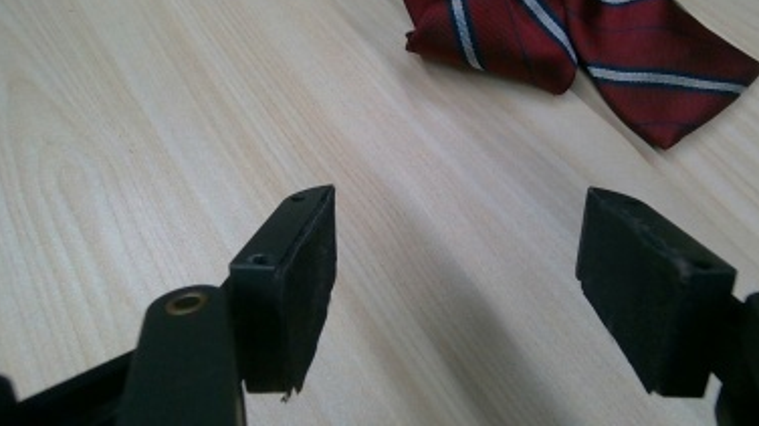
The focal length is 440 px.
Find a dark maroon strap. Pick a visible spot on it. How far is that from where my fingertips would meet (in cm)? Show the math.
Where the fingertips would meet: pixel (449, 209), depth: about 11.2 cm
Dark maroon strap: pixel (515, 23), depth: about 16.0 cm
Ahead = object depth - fingertip depth = 16.0 - 11.2 = 4.8 cm
Right of the fingertips: about 2.8 cm
Down from the fingertips: about -6.5 cm
Distance = sqrt(ahead^2 + right^2 + down^2) = sqrt(4.8^2 + 2.8^2 + (-6.5)^2) = 8.6 cm
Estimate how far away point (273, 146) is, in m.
0.17
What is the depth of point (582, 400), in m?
0.14
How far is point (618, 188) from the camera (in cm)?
16.2
